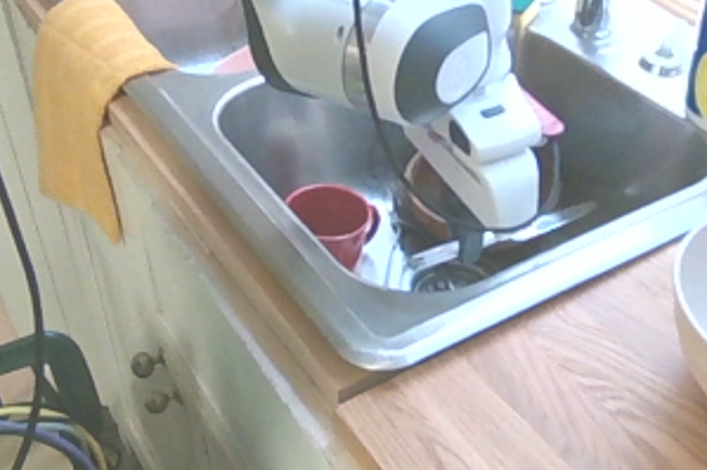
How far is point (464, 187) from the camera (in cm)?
82.3
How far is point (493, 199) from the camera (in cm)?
76.1
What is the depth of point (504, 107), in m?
0.77
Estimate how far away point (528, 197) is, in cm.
77.3
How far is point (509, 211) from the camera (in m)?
0.77
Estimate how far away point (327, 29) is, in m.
0.68
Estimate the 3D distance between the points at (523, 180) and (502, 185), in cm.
2.0
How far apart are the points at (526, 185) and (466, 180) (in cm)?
6.5
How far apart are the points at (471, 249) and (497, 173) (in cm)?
16.2
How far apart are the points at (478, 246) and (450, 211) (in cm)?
4.5
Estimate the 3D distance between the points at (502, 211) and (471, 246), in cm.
13.7
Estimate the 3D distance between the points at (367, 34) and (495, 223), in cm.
20.5
